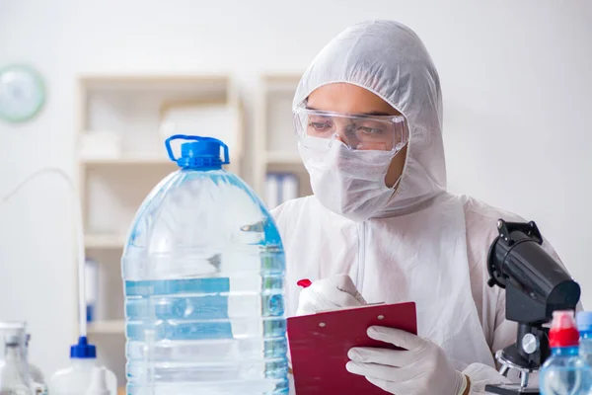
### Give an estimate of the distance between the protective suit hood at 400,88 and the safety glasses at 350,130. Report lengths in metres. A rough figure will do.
Approximately 0.1 m.

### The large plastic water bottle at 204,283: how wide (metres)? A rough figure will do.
Approximately 0.2 m.

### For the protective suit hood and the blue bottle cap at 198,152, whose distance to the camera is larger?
The protective suit hood.

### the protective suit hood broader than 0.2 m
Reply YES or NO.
YES.

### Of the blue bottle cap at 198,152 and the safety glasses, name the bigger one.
The safety glasses.

